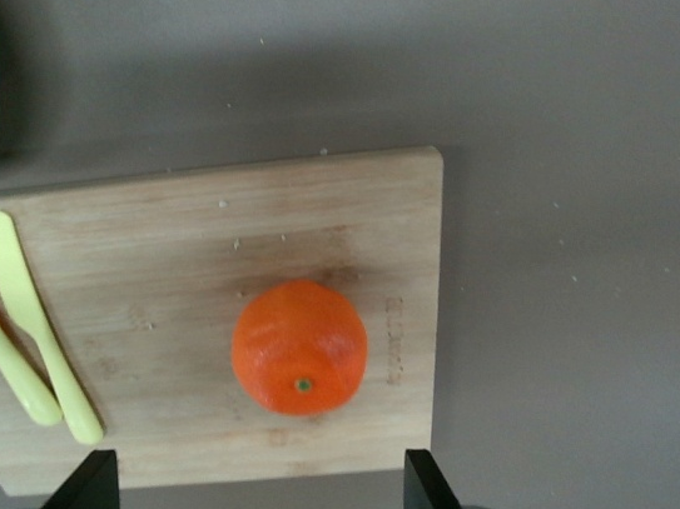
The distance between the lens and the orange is 23.4 cm.
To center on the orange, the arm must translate right.
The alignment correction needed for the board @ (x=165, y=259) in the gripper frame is 6.1 cm left and 6.2 cm up.
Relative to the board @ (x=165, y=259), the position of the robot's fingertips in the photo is lower.
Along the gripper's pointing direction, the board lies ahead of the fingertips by 11.3 cm.
